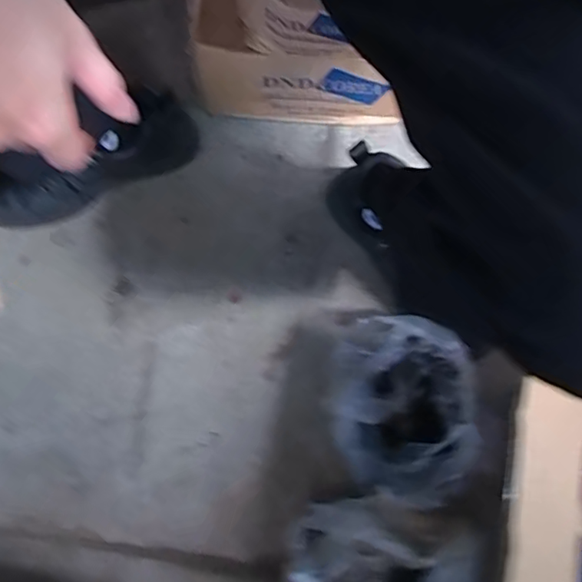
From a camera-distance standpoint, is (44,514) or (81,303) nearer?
(44,514)

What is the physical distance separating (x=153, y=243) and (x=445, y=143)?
43.7cm

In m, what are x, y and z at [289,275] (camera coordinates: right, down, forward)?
(-0.001, -0.020, 0.657)

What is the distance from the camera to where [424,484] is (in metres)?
0.557

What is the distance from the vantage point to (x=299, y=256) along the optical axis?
660 millimetres

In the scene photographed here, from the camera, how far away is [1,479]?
622 mm

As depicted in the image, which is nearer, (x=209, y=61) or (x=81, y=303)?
(x=209, y=61)

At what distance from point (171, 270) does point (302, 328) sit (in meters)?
0.184

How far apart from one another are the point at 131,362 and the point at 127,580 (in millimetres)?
254

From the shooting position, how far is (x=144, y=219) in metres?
0.684

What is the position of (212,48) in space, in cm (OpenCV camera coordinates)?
(-8.8, -27.0, 58.2)

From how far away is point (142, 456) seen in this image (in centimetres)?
61.8

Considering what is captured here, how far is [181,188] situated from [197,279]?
126 mm

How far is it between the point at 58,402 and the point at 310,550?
347 mm

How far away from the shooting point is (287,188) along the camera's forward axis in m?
0.682

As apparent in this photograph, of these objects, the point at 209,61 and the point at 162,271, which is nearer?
the point at 209,61

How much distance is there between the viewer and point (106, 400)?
636mm

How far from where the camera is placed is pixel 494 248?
32.3 cm

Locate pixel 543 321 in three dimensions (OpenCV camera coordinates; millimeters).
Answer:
(141, 17, 291)

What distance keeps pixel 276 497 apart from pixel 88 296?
1.126 feet

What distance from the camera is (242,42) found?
1.910 ft
